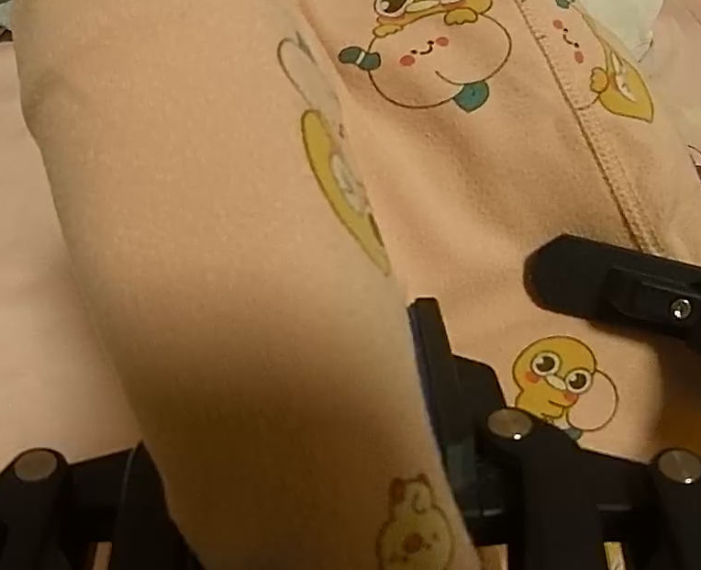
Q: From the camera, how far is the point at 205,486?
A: 0.064 metres
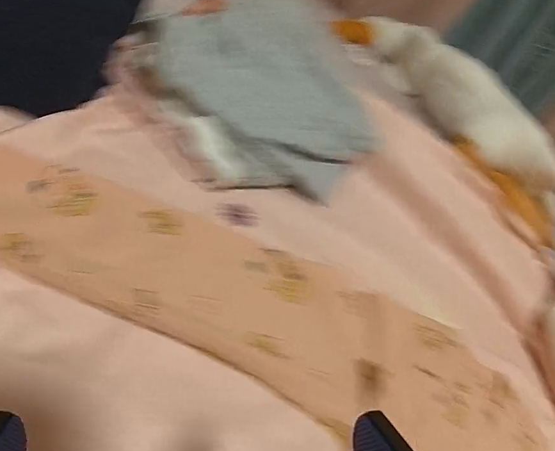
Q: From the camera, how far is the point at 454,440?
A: 0.295 metres
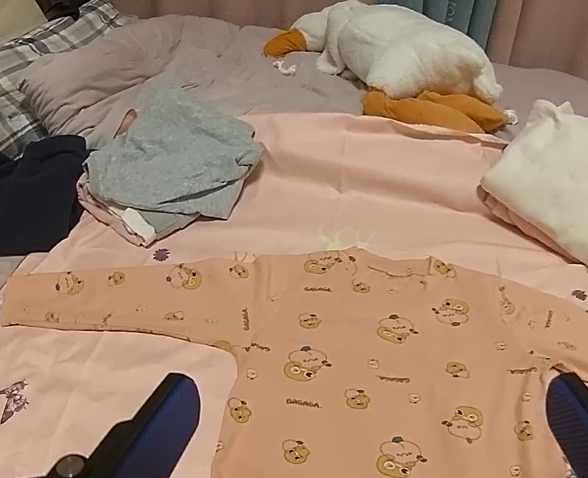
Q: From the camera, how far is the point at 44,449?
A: 0.330 metres
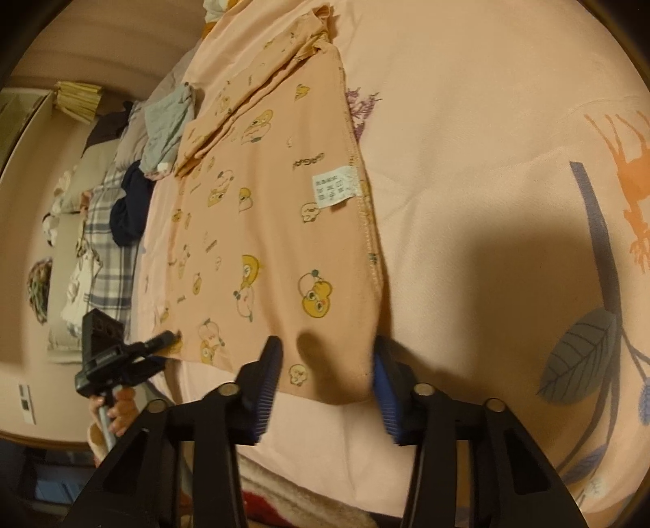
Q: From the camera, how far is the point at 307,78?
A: 0.173 metres
